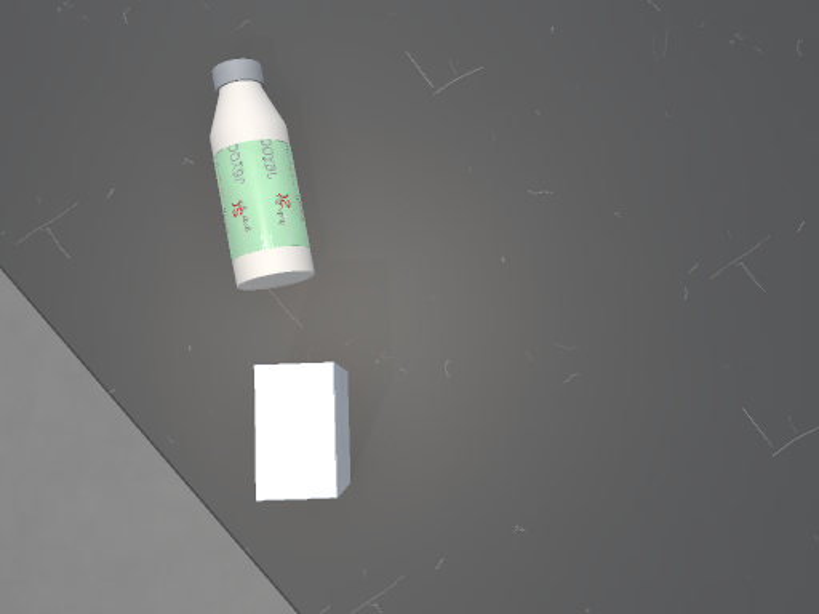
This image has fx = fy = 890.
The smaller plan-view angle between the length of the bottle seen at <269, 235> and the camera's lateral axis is 79°.
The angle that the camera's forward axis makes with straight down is 7°.
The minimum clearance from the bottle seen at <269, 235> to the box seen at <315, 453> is 5.4 cm.
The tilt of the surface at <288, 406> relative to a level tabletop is 0°.
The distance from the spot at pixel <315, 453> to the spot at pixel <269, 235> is 13.7 cm.
